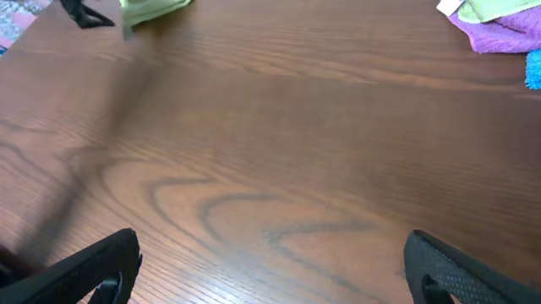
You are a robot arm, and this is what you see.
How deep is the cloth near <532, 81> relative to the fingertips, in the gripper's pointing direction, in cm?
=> Approximately 22.2 centimetres.
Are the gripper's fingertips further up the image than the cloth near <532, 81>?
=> No.
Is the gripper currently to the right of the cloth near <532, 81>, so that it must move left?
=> No.
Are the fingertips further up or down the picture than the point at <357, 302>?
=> Up.
